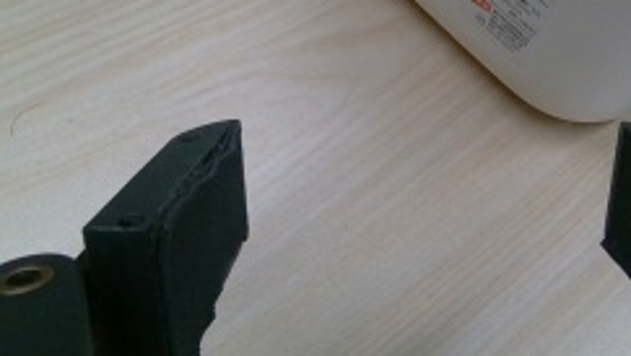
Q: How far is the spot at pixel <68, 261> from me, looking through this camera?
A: 0.074 m.
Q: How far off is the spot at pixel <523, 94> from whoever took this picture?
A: 0.183 m.
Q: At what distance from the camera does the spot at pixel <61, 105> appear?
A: 0.196 m.
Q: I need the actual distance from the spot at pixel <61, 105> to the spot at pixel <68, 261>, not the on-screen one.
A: 0.138 m.
